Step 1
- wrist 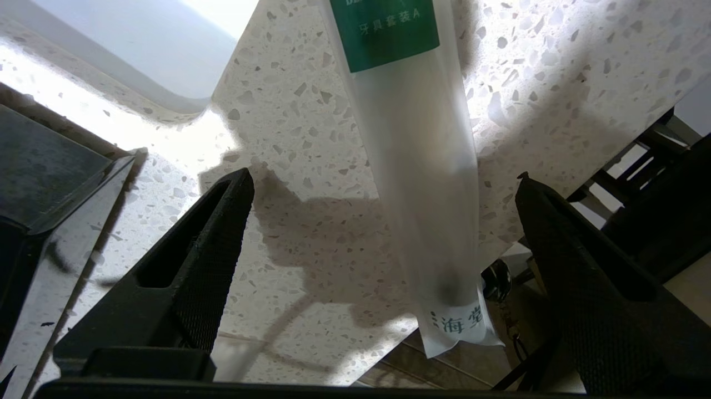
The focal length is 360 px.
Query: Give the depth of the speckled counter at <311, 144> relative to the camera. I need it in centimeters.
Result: 12.8 centimetres
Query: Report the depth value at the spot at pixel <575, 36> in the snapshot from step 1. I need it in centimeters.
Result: 11.0 centimetres
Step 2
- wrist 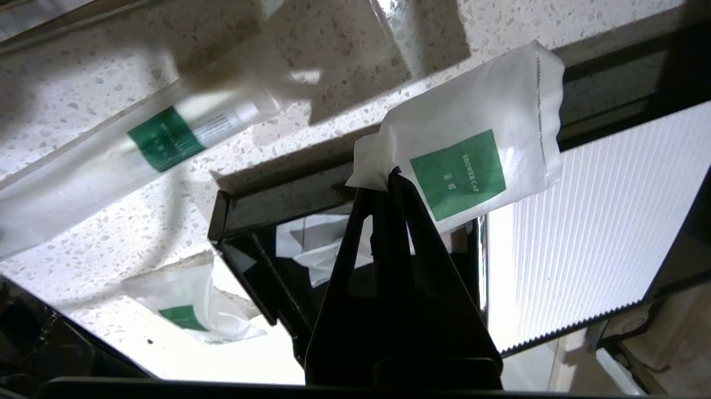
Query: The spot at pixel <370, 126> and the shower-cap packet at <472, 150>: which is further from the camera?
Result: The spot at pixel <370, 126>
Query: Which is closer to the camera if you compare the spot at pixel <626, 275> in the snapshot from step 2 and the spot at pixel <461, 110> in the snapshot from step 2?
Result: The spot at pixel <461, 110> in the snapshot from step 2
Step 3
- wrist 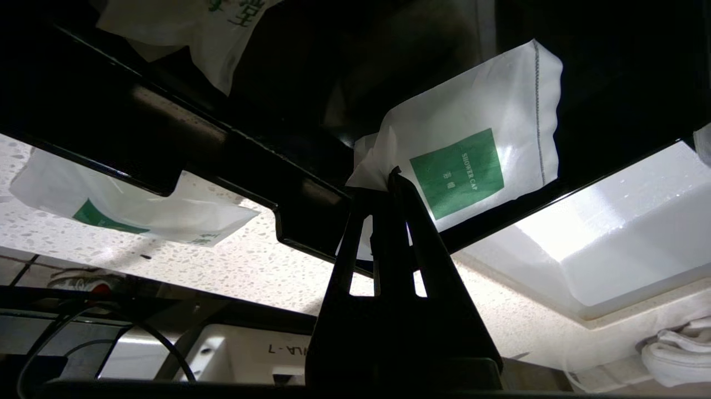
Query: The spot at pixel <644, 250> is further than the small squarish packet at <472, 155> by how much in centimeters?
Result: 37.4 centimetres
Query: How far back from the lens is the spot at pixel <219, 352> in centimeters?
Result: 39.6 centimetres
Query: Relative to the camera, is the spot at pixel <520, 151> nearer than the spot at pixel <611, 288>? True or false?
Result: True
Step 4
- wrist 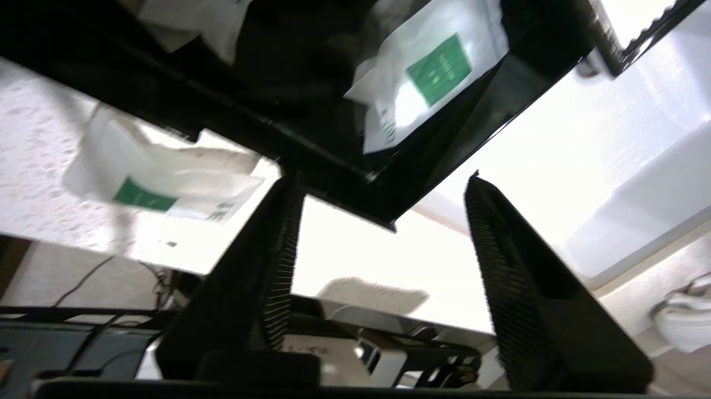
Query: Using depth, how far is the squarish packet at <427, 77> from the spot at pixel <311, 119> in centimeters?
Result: 7.2 centimetres
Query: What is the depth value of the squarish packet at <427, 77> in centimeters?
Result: 20.2 centimetres
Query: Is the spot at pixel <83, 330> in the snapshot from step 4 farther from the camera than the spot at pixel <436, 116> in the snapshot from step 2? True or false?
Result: True
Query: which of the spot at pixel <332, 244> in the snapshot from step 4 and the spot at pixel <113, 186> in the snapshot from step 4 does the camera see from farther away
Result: The spot at pixel <332, 244> in the snapshot from step 4
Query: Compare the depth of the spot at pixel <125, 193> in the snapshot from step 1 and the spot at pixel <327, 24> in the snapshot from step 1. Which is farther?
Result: The spot at pixel <125, 193> in the snapshot from step 1
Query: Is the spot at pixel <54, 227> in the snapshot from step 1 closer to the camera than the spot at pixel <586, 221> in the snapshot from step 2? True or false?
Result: True
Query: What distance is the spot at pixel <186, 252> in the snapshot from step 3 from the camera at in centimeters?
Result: 22.6 centimetres
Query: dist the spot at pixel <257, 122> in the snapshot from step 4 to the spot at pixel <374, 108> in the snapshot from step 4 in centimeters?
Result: 6.9 centimetres
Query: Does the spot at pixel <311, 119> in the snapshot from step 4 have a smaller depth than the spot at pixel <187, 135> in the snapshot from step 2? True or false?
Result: False
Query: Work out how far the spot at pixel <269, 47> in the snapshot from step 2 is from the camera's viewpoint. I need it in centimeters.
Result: 17.6 centimetres
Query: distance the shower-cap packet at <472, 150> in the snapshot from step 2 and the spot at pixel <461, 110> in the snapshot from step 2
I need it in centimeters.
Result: 1.6 centimetres
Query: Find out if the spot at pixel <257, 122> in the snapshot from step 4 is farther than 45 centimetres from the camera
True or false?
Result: False
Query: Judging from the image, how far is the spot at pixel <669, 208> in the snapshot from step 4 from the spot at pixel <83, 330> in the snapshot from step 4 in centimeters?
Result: 72.7 centimetres
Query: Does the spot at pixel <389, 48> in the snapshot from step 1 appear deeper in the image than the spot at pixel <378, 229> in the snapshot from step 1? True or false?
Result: False
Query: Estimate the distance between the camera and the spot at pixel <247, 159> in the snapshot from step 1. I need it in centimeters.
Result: 13.1 centimetres
